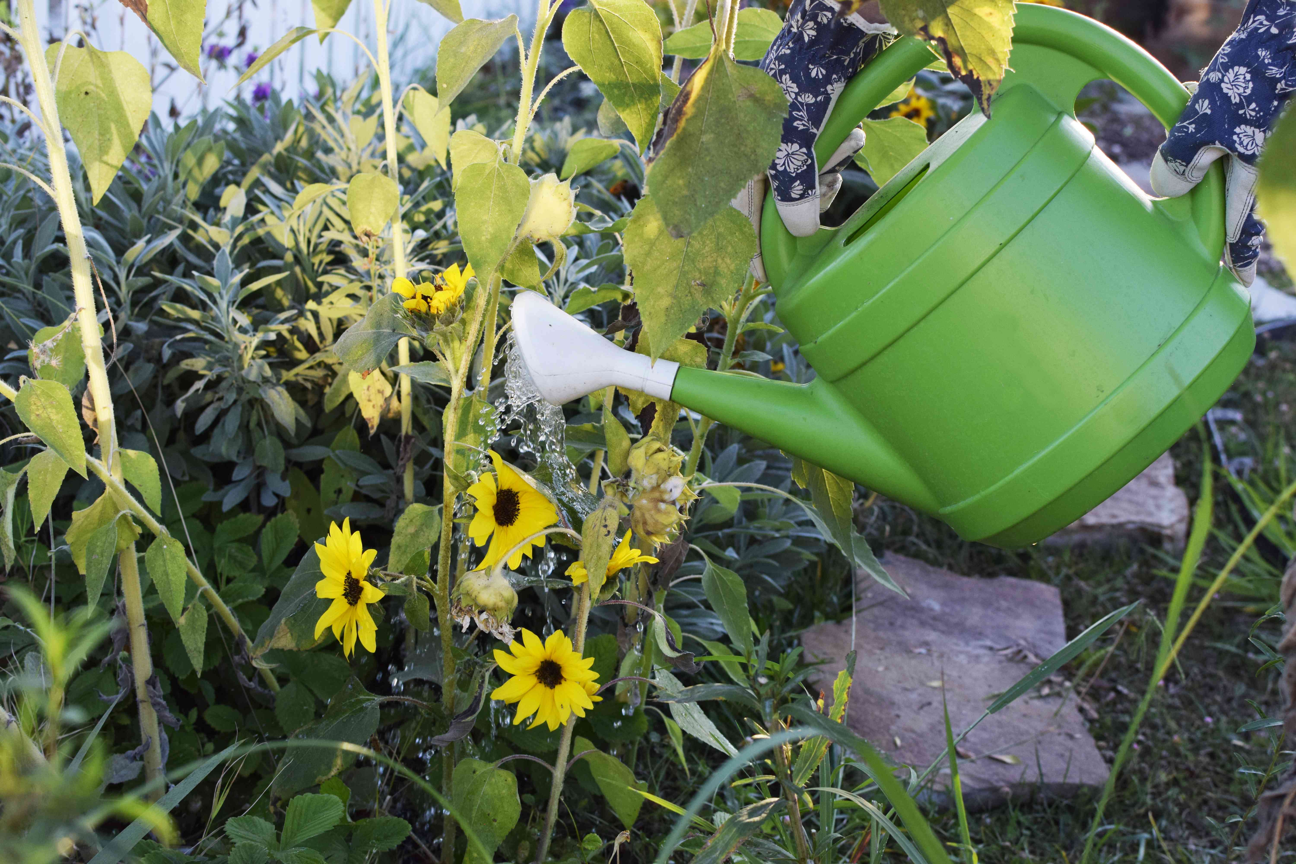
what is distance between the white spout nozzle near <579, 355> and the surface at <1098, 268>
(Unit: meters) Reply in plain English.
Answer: The real-world distance between the white spout nozzle near <579, 355> and the surface at <1098, 268> is approximately 0.302 m.
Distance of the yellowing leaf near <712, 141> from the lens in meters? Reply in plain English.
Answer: From the viewpoint of this photo, the yellowing leaf near <712, 141> is 0.763 m away.
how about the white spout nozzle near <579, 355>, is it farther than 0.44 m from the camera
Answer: yes
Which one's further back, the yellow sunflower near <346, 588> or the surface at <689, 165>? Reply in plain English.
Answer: Between the yellow sunflower near <346, 588> and the surface at <689, 165>, the greater distance from the camera belongs to the yellow sunflower near <346, 588>.
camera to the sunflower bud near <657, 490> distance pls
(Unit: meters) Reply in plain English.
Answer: The sunflower bud near <657, 490> appears at a camera distance of 0.880 m.
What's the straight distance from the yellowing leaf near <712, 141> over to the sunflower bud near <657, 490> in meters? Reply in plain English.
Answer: Measured in 3D, the distance from the yellowing leaf near <712, 141> to the sunflower bud near <657, 490> is 0.222 m.
